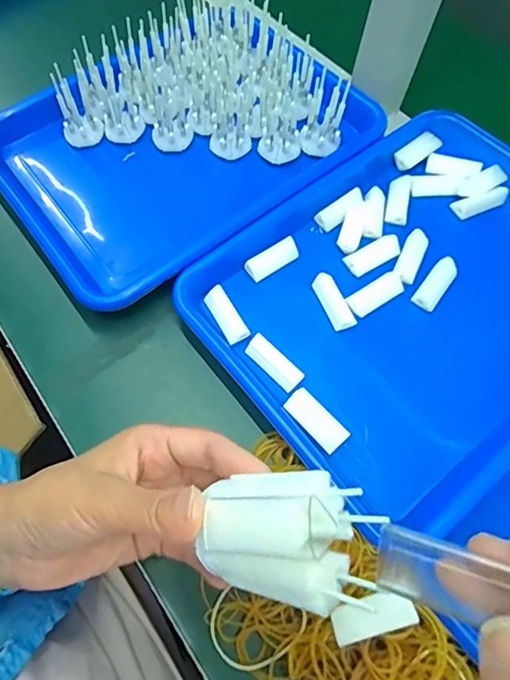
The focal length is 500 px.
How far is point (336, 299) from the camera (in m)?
0.397
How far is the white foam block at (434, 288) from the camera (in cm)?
40.8
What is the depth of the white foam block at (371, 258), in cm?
42.3
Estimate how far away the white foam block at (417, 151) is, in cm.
47.5
